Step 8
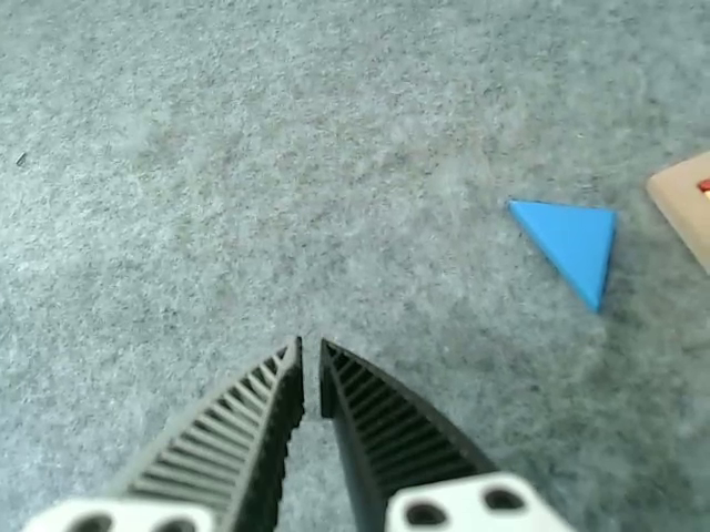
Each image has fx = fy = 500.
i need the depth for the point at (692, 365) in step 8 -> about 146 millimetres
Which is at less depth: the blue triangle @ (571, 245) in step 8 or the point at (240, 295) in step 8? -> the blue triangle @ (571, 245) in step 8
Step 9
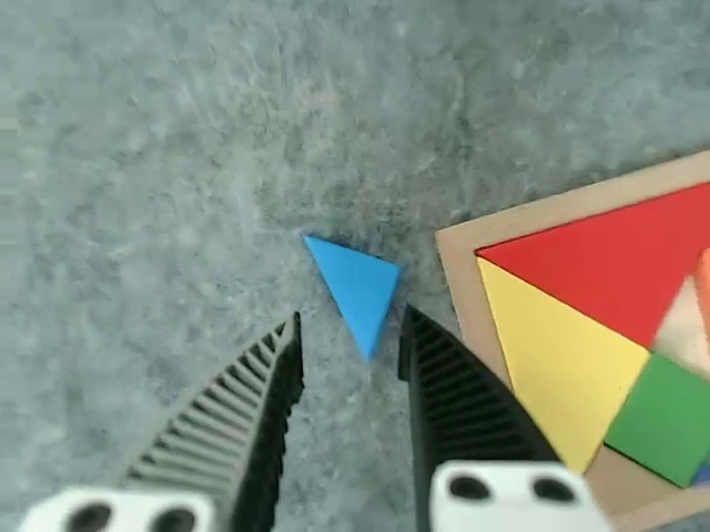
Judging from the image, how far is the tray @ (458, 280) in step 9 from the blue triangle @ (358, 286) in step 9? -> about 34 millimetres
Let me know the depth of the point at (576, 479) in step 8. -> about 143 millimetres
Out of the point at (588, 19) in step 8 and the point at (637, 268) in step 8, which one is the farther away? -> the point at (588, 19) in step 8
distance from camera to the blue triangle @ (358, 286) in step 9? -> about 168 millimetres
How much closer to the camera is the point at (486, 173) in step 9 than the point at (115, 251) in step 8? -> 49 millimetres
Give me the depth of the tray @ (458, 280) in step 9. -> about 169 millimetres
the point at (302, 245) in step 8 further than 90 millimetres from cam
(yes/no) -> yes
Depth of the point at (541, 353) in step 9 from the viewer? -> about 170 millimetres
